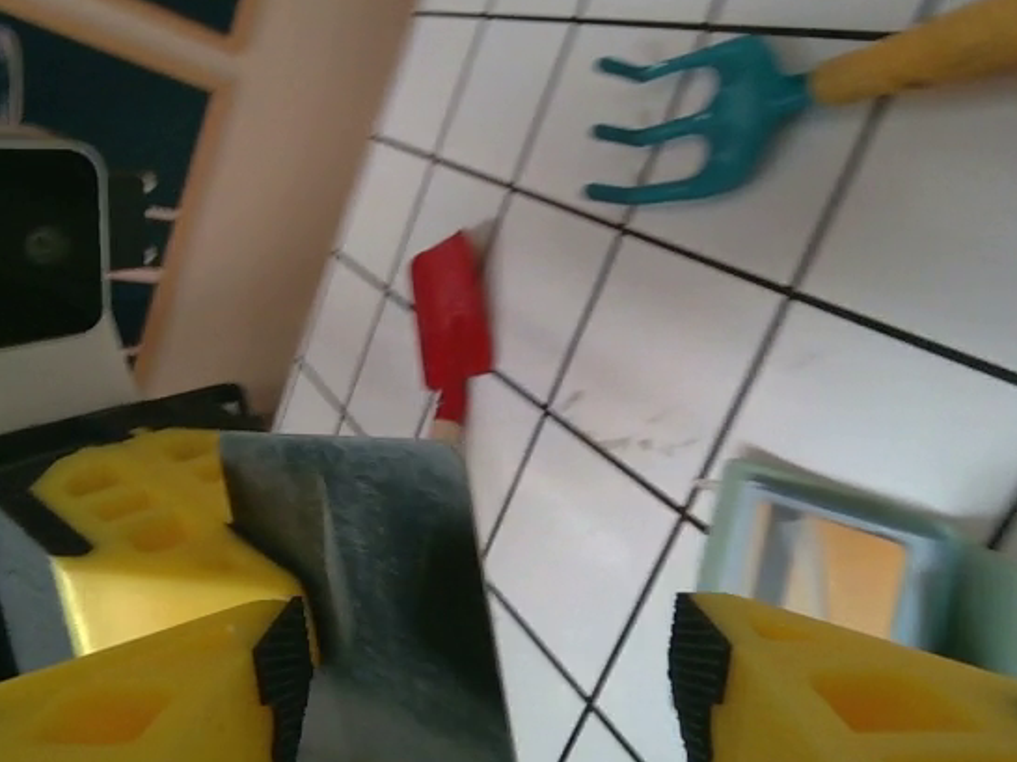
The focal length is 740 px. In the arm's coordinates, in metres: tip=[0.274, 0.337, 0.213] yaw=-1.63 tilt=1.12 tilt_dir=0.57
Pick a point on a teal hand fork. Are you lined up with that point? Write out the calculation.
Teal hand fork: at (1008, 30)
Spot straight below the gripper: (488, 635)
Offset right in the picture: about 0.044 m
Offset up in the picture: about 0.169 m
Picture right, in the arm's axes = (cos(yaw), sin(yaw)) = (cos(-1.63), sin(-1.63)) = (-0.059, -0.998)
Picture up, in the arm's axes = (-sin(yaw), cos(yaw)) = (0.998, -0.059)
Move = offset right * picture right + offset up * picture up = 0.044 * (-0.059, -0.998) + 0.169 * (0.998, -0.059) = (0.166, -0.054) m
Goal = tip + move = (0.274, 0.337) + (0.166, -0.054) = (0.440, 0.283) m
Distance to move = sqrt(0.166^2 + (-0.054)^2) = 0.175 m
Lined up (within 0.02 m)? 0.175 >= 0.02, so no
